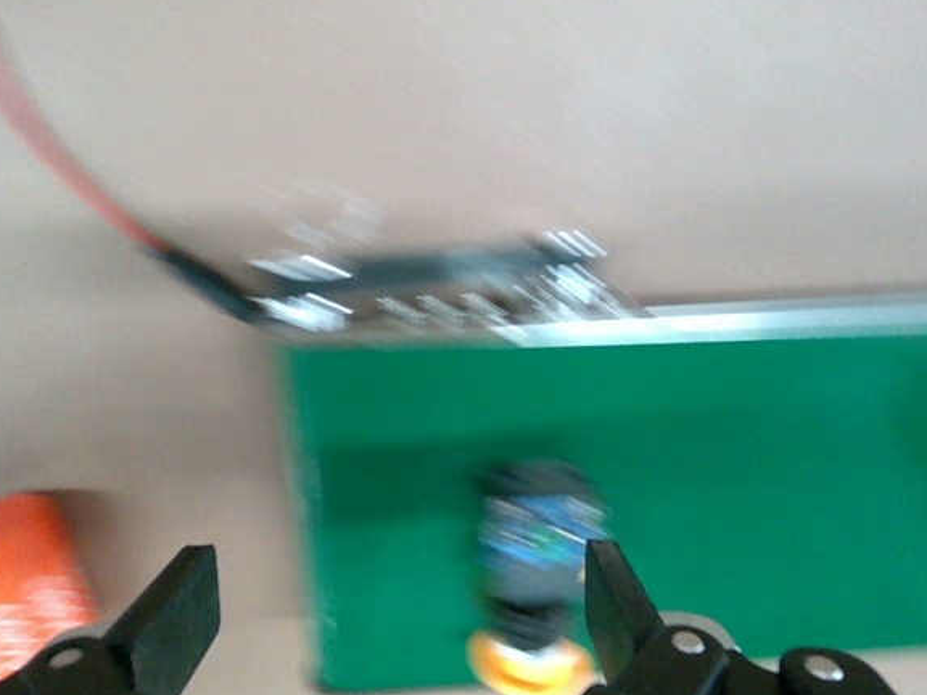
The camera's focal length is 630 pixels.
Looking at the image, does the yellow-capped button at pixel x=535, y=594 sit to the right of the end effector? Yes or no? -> Yes.
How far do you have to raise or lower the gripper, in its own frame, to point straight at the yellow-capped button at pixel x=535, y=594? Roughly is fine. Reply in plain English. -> That's 5 centimeters down, gripper frame.
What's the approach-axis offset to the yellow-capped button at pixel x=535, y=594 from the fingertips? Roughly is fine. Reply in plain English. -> Something like 7 centimeters.
